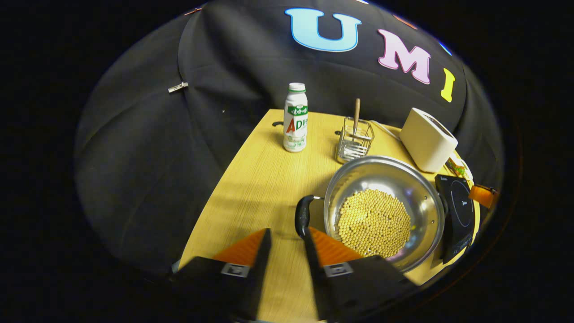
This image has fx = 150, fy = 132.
**Question:** Depth reading at pixel (258, 111)? No need to be exact. Spell it out.
**Answer:** Six hundred forty-nine millimetres.

**Question:** Estimate depth: pixel (241, 125). No need to be exact. Spell it out.
**Answer:** Seven hundred six millimetres.

**Question:** What depth does the camera see pixel (222, 189) at? No need to be exact. Spell it out.
**Answer:** Two hundred ninety-one millimetres.

**Question:** Pixel (305, 123) and pixel (199, 181): which is further from the camera?
**Answer:** Pixel (199, 181).

**Question:** What depth would a depth sensor at the camera report for pixel (302, 121)? No need to be exact. Spell it out.
**Answer:** Three hundred twenty-two millimetres.

**Question:** What is the distance between the camera and pixel (168, 152)? No need to be exact. Spell it out.
**Answer:** Four hundred thirty-eight millimetres.

**Question:** how far apart pixel (302, 121) and pixel (241, 125)
No need to be exact. Spell it out.
**Answer:** Four hundred ninety-one millimetres.

